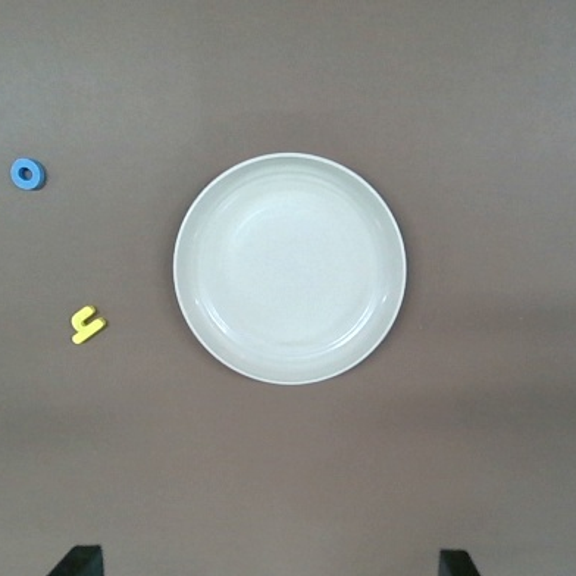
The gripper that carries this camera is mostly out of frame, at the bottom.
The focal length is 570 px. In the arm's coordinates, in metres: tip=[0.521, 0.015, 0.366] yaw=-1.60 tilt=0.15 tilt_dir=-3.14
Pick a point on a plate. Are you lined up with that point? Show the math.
Plate: pixel (288, 257)
Spot straight below the gripper: (295, 315)
Error right in the image ≈ -0.005 m
Error up in the image ≈ 0.052 m
Image right, in the arm's axes = (cos(yaw), sin(yaw)) = (cos(-1.60), sin(-1.60)) = (-0.029, -1.000)
Image up, in the arm's axes = (-sin(yaw), cos(yaw)) = (1.000, -0.029)
Move = error right × image right + error up × image up = -0.005 × (-0.029, -1.000) + 0.052 × (1.000, -0.029) = (0.052, 0.003) m
Target = tip + move = (0.521, 0.015) + (0.052, 0.003) = (0.573, 0.018) m
Distance to move = √(0.052² + 0.003²) = 0.052 m
Lined up (within 0.02 m)? 0.052 ≥ 0.02, so no
